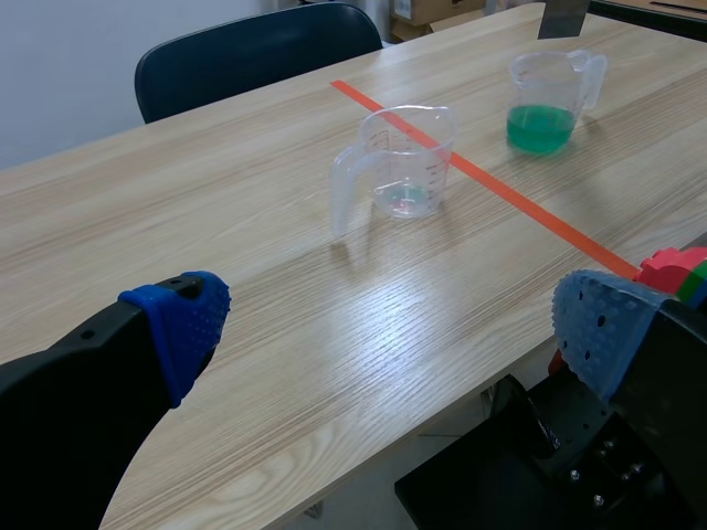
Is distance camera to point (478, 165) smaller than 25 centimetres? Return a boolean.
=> False
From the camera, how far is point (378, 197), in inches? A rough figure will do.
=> 17
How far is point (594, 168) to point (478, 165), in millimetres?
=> 126
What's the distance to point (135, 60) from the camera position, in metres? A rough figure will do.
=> 1.06
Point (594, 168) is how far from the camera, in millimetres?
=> 481
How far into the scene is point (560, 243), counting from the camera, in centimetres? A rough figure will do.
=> 41
